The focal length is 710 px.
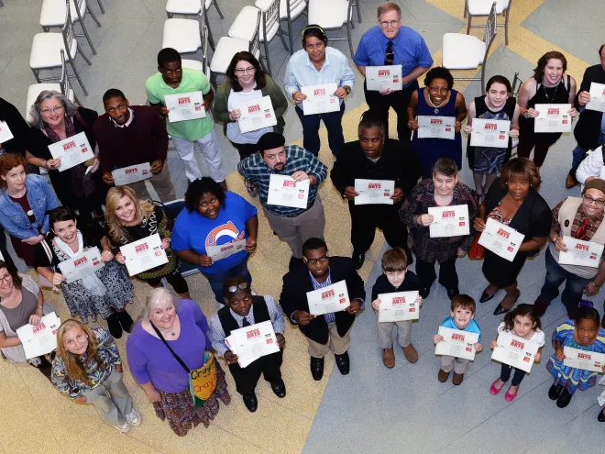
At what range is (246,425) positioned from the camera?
5.93 metres

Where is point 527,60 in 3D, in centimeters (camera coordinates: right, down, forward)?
(271, -201, 842)

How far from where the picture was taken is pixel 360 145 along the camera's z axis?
221 inches

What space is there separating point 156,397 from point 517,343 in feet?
8.95

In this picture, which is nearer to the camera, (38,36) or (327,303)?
(327,303)

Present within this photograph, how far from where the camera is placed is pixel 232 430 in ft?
19.4

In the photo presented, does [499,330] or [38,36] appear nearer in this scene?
[499,330]

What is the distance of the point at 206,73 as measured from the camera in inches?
302

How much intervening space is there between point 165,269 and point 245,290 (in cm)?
129

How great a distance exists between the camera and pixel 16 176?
562 cm

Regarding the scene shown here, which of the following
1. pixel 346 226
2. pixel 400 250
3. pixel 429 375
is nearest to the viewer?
pixel 400 250

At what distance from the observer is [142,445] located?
589 cm

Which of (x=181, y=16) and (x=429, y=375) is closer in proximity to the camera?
(x=429, y=375)

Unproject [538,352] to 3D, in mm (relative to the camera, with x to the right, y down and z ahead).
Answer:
(1742, 927, 5168)

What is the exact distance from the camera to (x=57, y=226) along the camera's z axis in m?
5.22

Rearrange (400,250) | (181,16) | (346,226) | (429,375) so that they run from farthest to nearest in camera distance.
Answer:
1. (181,16)
2. (346,226)
3. (429,375)
4. (400,250)

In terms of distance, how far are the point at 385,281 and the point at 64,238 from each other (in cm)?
242

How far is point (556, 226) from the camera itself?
5359 millimetres

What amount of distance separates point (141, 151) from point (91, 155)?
45cm

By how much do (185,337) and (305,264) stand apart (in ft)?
3.23

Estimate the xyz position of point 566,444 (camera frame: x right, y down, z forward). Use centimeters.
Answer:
(211, 174, 560)

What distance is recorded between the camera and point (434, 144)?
20.6 feet

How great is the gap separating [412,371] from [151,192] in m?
3.44
